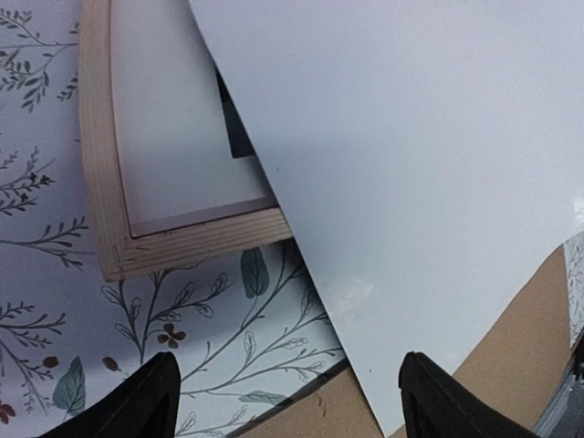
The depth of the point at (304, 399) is 14 cm.
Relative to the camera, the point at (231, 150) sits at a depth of 14 cm.
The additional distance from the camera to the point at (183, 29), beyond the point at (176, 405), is 5 cm.
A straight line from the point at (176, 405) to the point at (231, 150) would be 11 cm long.
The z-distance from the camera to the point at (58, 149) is 11 cm.
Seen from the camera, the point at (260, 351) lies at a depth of 14 cm.
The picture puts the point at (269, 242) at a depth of 13 cm.
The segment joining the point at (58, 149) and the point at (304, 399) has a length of 17 cm.
